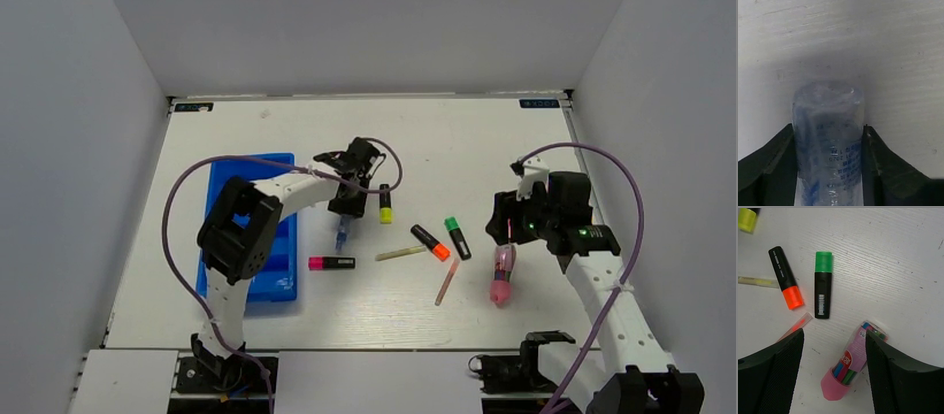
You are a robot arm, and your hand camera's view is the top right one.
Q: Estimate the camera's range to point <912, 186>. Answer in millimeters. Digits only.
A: 72
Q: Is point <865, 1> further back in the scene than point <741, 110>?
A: No.
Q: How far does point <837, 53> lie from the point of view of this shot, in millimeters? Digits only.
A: 133
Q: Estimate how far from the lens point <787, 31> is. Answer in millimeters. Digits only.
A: 129
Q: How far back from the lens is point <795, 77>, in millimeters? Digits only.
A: 139
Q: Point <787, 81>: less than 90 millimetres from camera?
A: No.
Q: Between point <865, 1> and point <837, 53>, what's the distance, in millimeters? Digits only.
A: 26
